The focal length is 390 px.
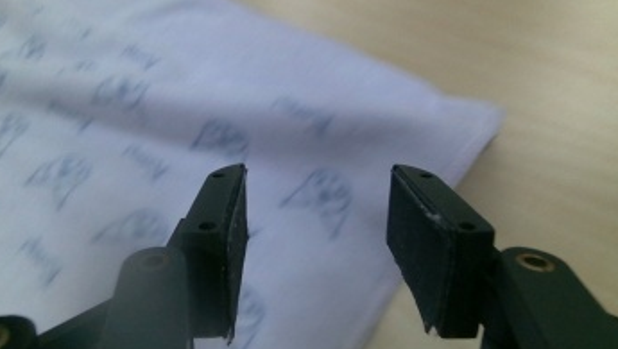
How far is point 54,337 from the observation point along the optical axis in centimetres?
5.8

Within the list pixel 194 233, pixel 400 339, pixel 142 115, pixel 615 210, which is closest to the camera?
pixel 194 233

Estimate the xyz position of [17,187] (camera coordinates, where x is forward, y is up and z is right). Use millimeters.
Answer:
(176, -6, -139)

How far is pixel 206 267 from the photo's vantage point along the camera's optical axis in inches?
2.84

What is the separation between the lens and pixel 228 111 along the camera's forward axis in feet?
0.654

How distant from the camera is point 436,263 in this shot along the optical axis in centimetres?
7.9

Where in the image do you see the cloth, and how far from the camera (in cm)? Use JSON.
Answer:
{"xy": [128, 119], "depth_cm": 19.8}

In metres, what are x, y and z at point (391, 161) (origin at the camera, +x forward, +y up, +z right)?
(0.178, 0.006, 0.037)

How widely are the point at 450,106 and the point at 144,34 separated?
18.5 cm

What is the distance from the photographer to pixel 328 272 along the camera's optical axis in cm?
15.3

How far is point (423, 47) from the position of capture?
8.79 inches

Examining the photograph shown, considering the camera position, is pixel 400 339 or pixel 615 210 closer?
pixel 400 339

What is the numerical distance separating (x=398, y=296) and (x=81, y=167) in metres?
0.155

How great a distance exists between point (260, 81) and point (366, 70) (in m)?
0.058

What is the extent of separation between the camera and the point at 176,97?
206mm

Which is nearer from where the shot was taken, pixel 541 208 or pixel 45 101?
pixel 541 208

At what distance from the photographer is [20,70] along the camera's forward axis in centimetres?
22.1

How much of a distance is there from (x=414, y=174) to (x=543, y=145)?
4.74 inches
